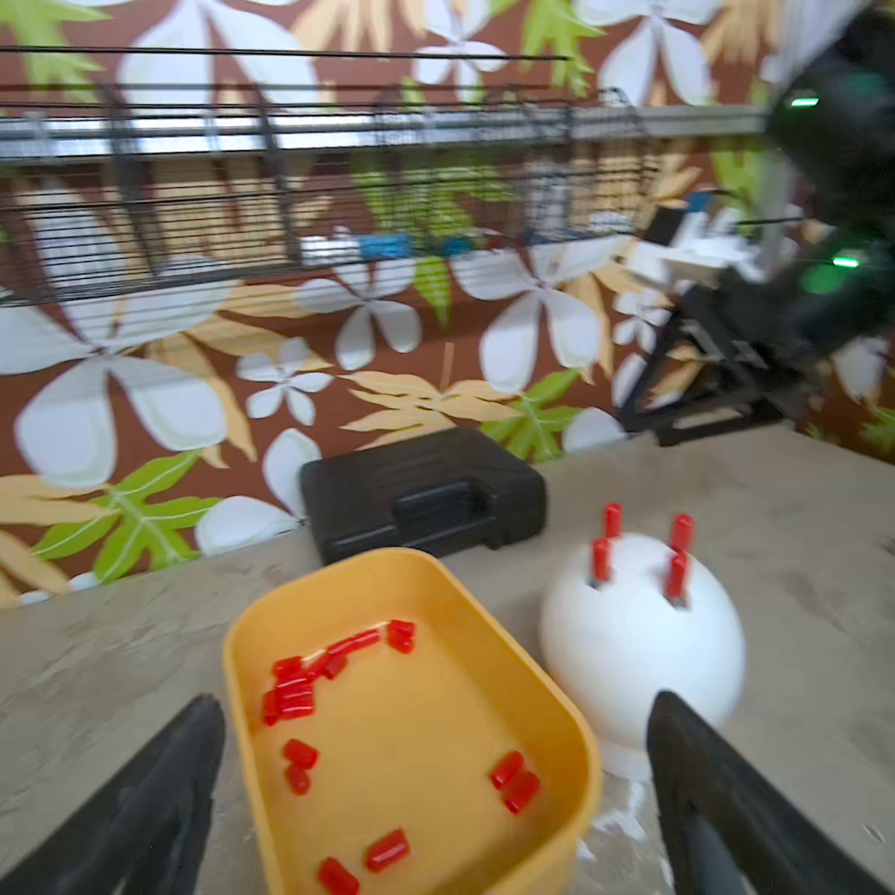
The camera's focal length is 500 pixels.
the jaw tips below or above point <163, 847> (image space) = Above.
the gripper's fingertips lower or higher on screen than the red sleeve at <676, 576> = Lower.
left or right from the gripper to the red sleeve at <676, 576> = Right.
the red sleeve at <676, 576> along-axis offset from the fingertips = 15cm.
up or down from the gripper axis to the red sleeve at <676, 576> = Down.
